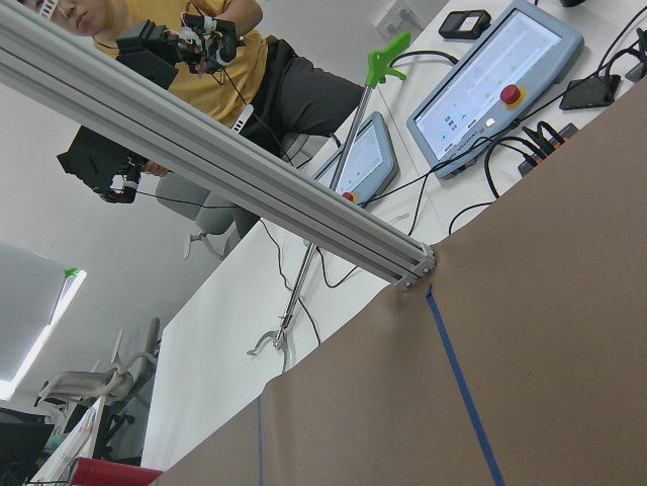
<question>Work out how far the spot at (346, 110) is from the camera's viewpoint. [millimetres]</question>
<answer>Roughly 1390 mm.</answer>
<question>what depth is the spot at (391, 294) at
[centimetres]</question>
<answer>That's 66.5 cm.</answer>
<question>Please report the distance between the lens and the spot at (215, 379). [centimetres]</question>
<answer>Maybe 123.4 cm.</answer>
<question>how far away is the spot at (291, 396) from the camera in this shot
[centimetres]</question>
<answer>Looks like 75.8 cm.</answer>
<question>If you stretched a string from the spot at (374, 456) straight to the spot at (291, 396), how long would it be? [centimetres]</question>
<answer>The distance is about 21.7 cm.</answer>
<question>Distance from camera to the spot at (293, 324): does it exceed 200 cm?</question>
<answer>No.</answer>
